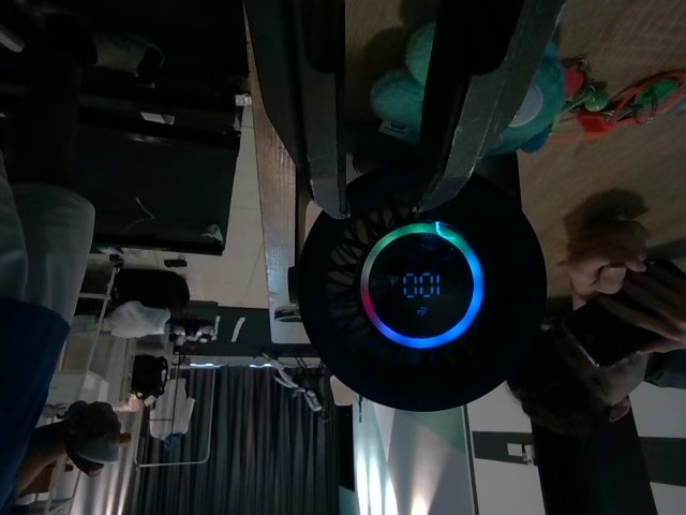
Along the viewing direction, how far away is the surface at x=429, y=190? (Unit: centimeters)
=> About 9.7 cm.
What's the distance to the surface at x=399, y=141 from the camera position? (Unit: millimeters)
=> About 236 mm.
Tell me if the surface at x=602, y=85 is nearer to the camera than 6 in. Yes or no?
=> No.
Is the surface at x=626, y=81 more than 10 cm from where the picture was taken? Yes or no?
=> Yes.
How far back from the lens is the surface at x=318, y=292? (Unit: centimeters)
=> About 19.5 cm.
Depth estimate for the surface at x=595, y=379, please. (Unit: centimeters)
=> About 69.8 cm.
